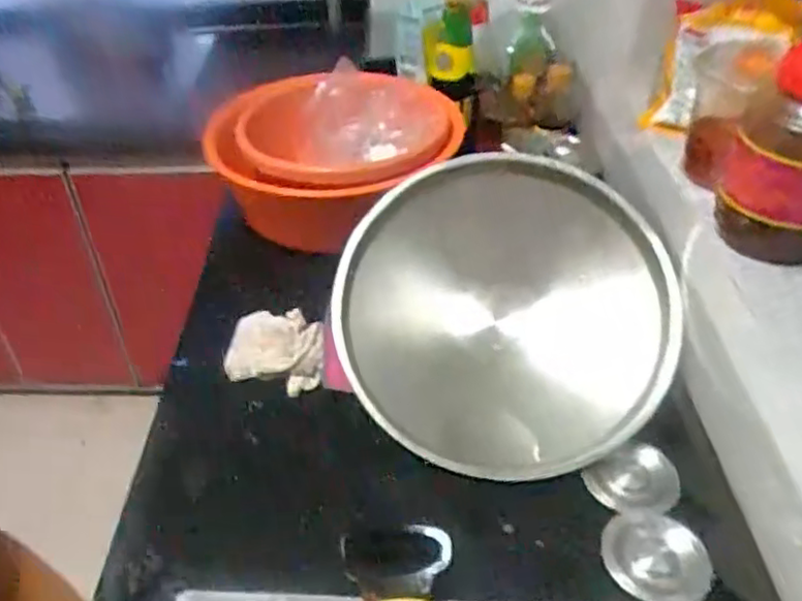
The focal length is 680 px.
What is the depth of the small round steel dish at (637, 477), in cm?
62.5
